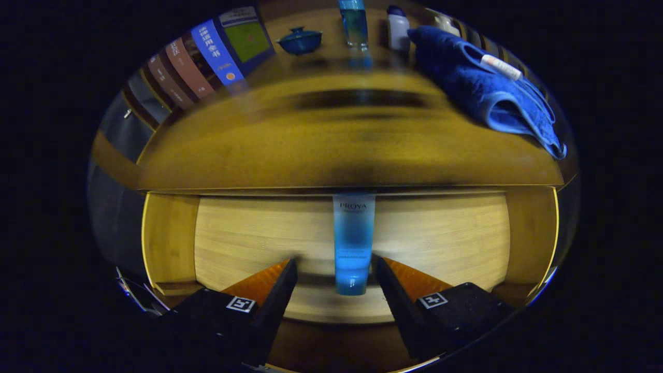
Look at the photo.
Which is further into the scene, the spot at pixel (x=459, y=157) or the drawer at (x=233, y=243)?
drawer at (x=233, y=243)
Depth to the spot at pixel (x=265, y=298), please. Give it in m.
0.08
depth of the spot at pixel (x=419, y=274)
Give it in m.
0.10
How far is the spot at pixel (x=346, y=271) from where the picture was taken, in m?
0.13
